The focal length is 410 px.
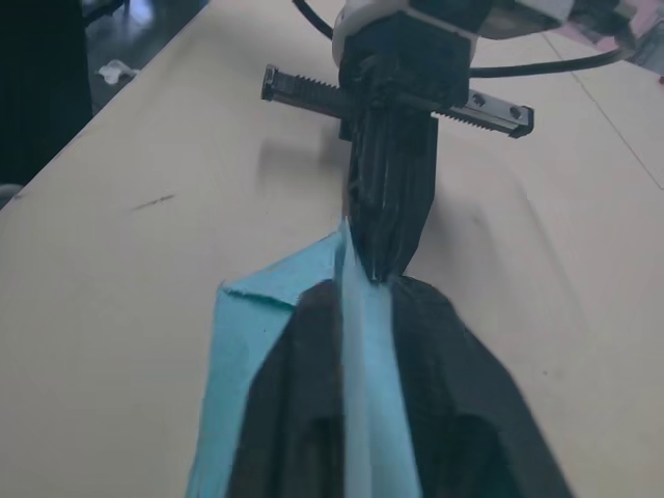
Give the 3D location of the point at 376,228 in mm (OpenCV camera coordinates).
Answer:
(16, -6, 148)

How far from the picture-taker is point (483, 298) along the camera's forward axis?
0.187 meters

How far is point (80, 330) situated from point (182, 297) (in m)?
0.032

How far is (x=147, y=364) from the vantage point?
0.410 feet

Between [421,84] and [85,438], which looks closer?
[85,438]

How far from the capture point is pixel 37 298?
0.128 metres

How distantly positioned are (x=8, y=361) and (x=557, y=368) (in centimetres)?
20.3

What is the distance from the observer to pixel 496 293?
0.193 m

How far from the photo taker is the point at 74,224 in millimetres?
149

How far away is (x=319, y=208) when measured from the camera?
190 mm

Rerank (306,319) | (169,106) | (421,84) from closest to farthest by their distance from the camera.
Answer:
(306,319) < (421,84) < (169,106)

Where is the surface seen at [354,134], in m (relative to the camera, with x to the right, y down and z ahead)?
(0.009, -0.048, 0.174)

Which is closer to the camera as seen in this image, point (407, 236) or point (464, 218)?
point (407, 236)

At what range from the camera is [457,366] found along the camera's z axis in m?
0.065

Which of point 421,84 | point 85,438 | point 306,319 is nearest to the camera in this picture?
point 306,319

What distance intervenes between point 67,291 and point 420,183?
0.131 m

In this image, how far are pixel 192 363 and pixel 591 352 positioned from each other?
0.585ft

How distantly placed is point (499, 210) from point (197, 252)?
0.560 feet

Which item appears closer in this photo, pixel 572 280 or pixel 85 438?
pixel 85 438

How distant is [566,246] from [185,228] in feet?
0.698

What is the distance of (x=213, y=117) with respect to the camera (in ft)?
0.692

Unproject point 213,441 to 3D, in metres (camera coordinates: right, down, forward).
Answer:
(-0.035, 0.057, 0.117)

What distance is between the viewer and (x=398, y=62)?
5.79 inches
